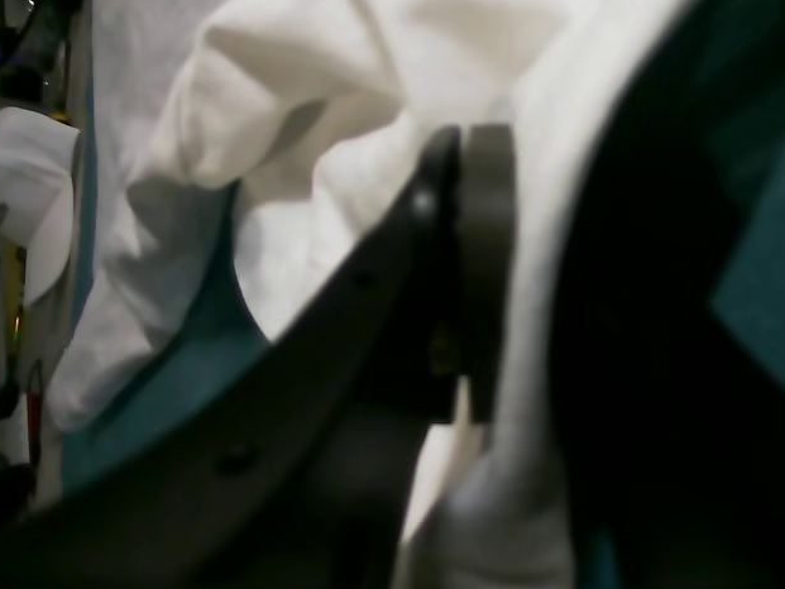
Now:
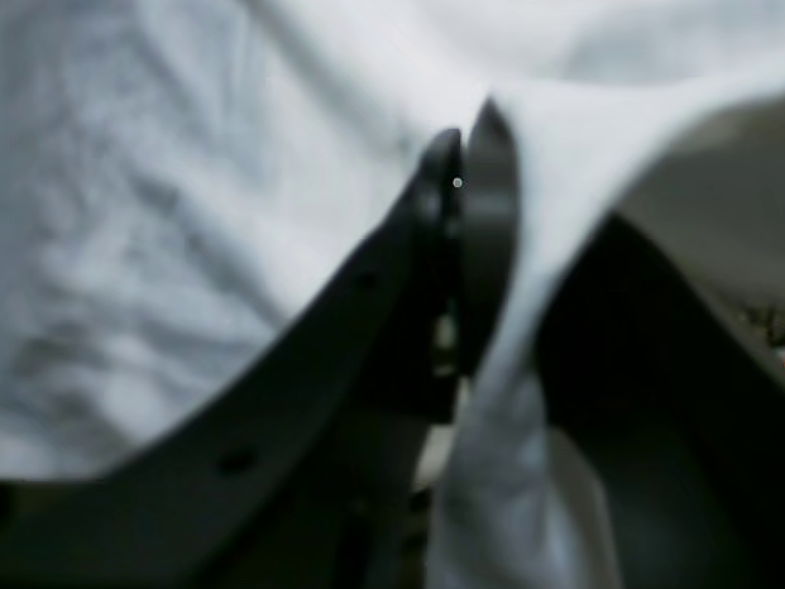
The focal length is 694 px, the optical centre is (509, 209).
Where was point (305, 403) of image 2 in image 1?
on the gripper
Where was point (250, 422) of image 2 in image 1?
on the gripper
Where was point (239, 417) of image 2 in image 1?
on the gripper
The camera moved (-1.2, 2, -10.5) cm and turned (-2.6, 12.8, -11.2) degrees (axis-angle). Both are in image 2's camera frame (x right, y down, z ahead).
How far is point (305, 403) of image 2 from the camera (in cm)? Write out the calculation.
In image 1: it moves with the camera, so can't triangulate
Depth ≈ 6.4 cm
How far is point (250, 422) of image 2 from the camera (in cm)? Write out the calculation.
In image 1: it moves with the camera, so can't triangulate
Depth ≈ 6.2 cm
